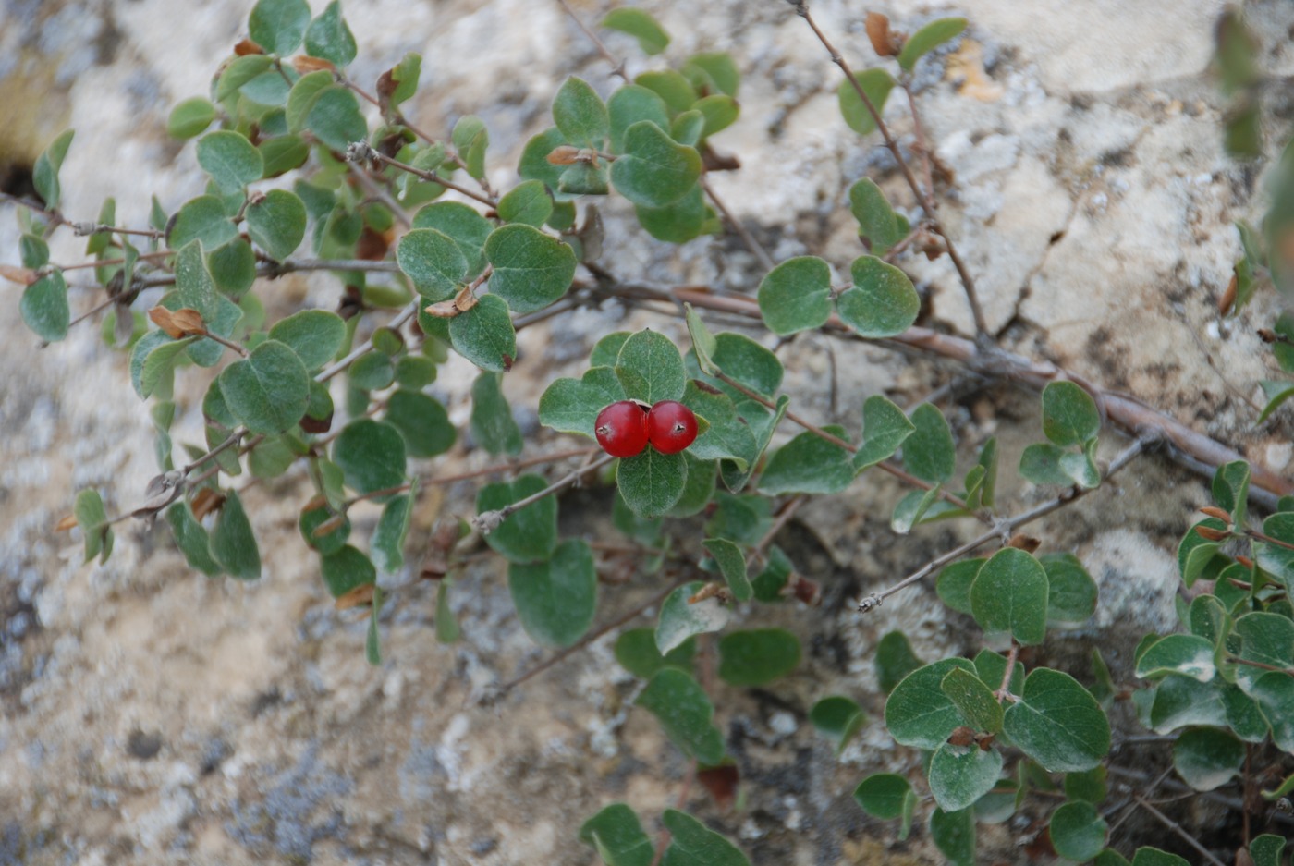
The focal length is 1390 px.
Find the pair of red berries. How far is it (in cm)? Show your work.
Pixel: (644, 427)
Opposite edges: (594, 430), (695, 425)
Span in pixels = sqrt((695 - 594)^2 + (430 - 425)^2) = 101 px
Actual span ≈ 1.3 cm
Depth = focal length * actual span / span in pixels = 1390 * 1.3 / 101 = 17.9 cm
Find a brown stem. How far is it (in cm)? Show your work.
Pixel: (998, 532)
Opposite edges: (858, 610), (1142, 446)
Span in pixels = sqrt((1142 - 858)^2 + (610 - 446)^2) = 328 px
Actual span ≈ 5.0 cm
Depth = focal length * actual span / span in pixels = 1390 * 5.0 / 328 = 21.2 cm
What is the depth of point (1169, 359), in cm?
23.5
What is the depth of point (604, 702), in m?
0.239
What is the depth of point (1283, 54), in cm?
24.6
